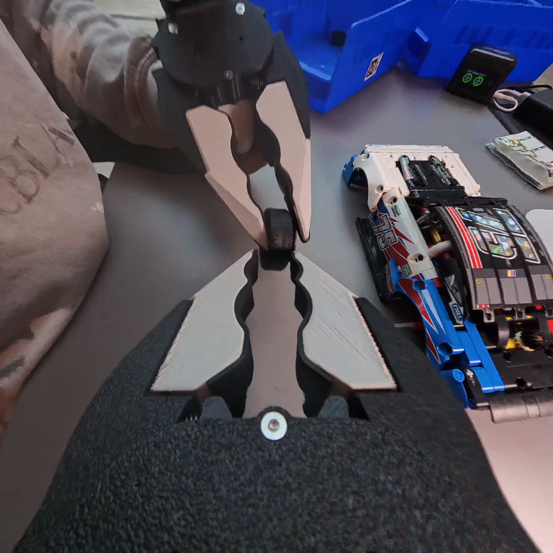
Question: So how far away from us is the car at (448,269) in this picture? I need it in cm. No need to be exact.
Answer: It's 17 cm away.

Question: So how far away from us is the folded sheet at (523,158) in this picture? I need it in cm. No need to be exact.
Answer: It's 32 cm away.

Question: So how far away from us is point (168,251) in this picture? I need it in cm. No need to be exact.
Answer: It's 22 cm away.

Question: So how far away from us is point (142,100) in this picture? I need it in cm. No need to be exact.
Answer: It's 23 cm away.

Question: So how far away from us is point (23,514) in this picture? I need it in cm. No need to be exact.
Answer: It's 13 cm away.

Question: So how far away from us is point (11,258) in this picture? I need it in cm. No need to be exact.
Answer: It's 16 cm away.

